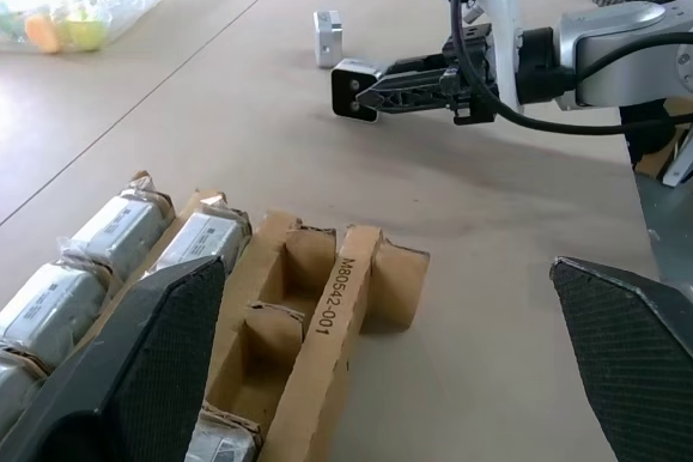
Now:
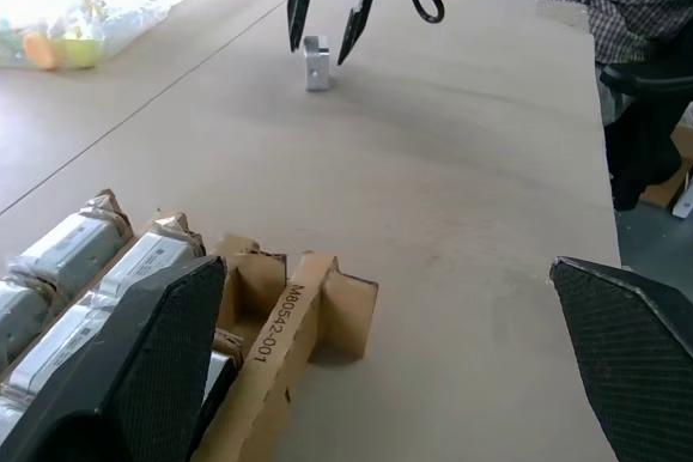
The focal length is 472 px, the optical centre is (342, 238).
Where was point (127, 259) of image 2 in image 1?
[178, 239]
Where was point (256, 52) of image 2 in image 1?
[263, 29]
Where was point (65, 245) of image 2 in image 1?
[113, 228]
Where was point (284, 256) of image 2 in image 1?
[334, 231]
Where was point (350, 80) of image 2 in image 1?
[361, 56]
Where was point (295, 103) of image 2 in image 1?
[309, 80]
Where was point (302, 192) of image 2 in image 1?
[329, 168]
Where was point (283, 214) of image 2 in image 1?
[313, 191]
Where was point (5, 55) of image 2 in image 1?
[6, 40]
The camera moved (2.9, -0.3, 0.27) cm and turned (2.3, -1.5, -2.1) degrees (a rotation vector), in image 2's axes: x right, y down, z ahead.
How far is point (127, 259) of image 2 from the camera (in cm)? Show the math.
Match in image 1: (178, 239)
Lens distortion: small
Corrected for the turn = (178, 239) rotated by (-2.3, 1.5, 2.1) degrees = (191, 252)
Disparity in x = 191 − 127 = 64 px
Pixels from centre = 191 − 342 = -151 px
Depth = (focal length × move right − pixels from centre × move ahead) ÷ disparity = (472 × 2.9 − (-151) × 0.27) ÷ 64 = (1368.8 − (-40.77)) ÷ 64 = 1409.57 ÷ 64 = 22.0 cm
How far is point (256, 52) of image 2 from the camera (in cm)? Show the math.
Match in image 1: (263, 29)
Lens distortion: small
Corrected for the turn = (263, 29) rotated by (-2.3, 1.5, 2.1) degrees = (284, 50)
Disparity in x = 284 − 256 = 28 px
Pixels from centre = 284 − 342 = -58 px
Depth = (focal length × move right − pixels from centre × move ahead) ÷ disparity = (472 × 2.9 − (-58) × 0.27) ÷ 28 = (1368.8 − (-15.66)) ÷ 28 = 1384.46 ÷ 28 = 49.4 cm
